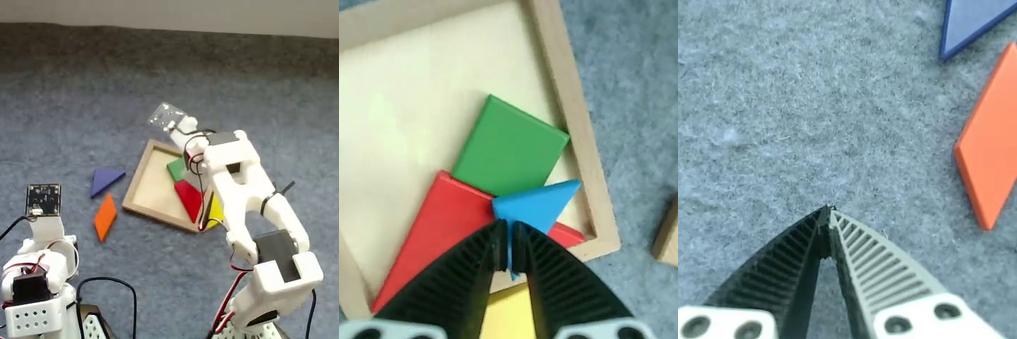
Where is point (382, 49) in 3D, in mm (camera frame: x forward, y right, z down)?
(119, -46, -44)

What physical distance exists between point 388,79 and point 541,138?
61 millimetres

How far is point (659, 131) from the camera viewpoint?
0.134 metres

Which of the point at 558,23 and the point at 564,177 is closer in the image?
the point at 558,23

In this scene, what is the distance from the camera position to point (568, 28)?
0.123 metres

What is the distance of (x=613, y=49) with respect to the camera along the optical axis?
12.5 centimetres

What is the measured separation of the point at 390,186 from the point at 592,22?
0.103 meters

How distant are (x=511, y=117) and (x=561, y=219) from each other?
0.170 ft

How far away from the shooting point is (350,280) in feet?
0.440

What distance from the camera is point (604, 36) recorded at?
0.124 m

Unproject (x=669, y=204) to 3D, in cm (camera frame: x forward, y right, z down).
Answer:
(14.3, 7.4, 1.6)

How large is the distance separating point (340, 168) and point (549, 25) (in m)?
0.096

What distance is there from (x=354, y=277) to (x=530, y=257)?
3.12 inches

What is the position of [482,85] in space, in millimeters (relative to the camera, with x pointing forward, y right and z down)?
(125, -10, -33)

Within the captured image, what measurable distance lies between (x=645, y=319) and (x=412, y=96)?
0.151 meters

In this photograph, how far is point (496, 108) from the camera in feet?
0.387

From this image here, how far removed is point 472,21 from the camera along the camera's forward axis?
0.391ft

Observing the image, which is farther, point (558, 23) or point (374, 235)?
point (374, 235)

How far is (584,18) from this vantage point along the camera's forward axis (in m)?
0.122

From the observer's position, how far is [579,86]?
0.396 feet
